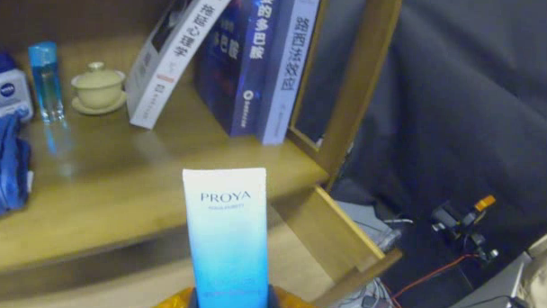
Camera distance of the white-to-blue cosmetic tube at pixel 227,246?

121mm.

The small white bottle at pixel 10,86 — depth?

289mm.

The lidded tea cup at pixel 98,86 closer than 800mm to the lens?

Yes.

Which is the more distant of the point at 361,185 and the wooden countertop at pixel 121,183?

The point at 361,185.

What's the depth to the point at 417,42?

916mm.

